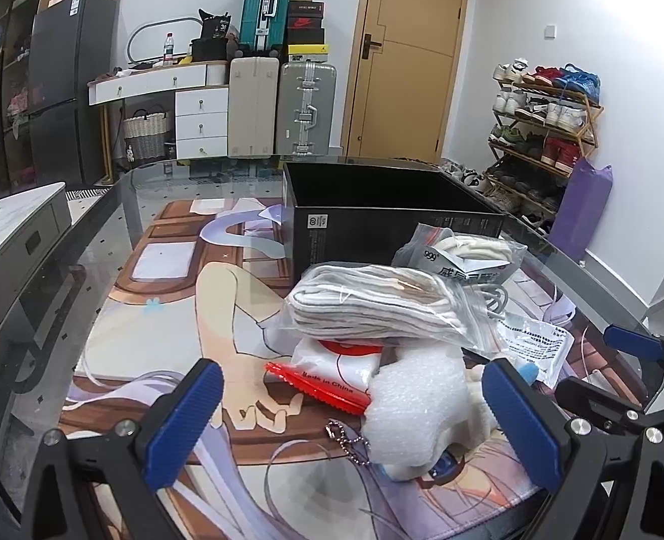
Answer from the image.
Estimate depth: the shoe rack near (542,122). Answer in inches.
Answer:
47.0 in
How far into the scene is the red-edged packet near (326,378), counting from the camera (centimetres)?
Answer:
15.1 cm
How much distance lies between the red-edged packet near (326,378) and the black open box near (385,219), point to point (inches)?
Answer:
4.5 in
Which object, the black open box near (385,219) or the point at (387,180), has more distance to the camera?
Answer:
the point at (387,180)
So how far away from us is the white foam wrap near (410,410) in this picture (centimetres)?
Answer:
11.2 cm
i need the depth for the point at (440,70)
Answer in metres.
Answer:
2.123 m
